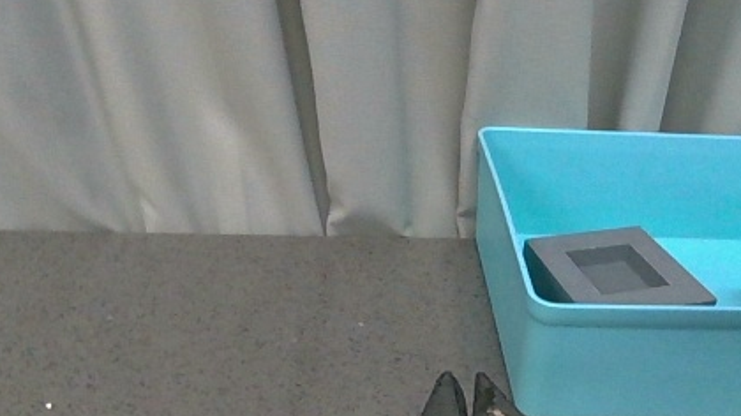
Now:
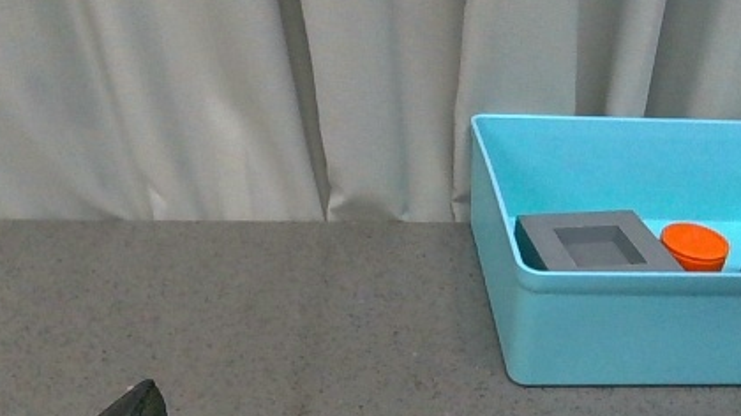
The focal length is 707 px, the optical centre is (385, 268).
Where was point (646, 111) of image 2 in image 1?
[662, 124]
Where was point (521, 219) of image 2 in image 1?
[531, 242]
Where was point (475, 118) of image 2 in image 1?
[482, 131]
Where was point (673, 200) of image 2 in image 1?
[687, 218]
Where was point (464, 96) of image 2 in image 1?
[472, 106]
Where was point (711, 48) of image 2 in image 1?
[731, 61]
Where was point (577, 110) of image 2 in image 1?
[590, 122]
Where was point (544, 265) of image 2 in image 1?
[555, 295]
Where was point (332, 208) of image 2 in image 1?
[332, 223]
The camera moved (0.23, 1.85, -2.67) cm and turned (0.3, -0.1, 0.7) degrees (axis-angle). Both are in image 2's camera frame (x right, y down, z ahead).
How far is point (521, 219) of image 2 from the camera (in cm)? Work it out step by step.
Match in image 1: (531, 242)
Lens distortion: small
With the camera's turn undone = (531, 242) rotated by (-0.3, 0.1, -0.7) degrees = (532, 244)
Shift in y = 244 - 219 = 25 px
Pixels from centre = 244 - 268 = -24 px
Depth = (focal length * move down - pixels from centre * move ahead) / shift = (707 * 1.85 - (-24) * (-2.67)) / 25 = (1307.95 - 64.08) / 25 = 1243.87 / 25 = 49.8 cm
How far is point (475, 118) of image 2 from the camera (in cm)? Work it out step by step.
Match in image 1: (482, 131)
Lens distortion: small
With the camera's turn undone = (482, 131) rotated by (-0.3, 0.1, -0.7) degrees = (482, 134)
Shift in y = 134 - 118 = 16 px
Pixels from centre = 134 - 268 = -134 px
Depth = (focal length * move down - pixels from centre * move ahead) / shift = (707 * 1.85 - (-134) * (-2.67)) / 16 = (1307.95 - 357.78) / 16 = 950.17 / 16 = 59.4 cm
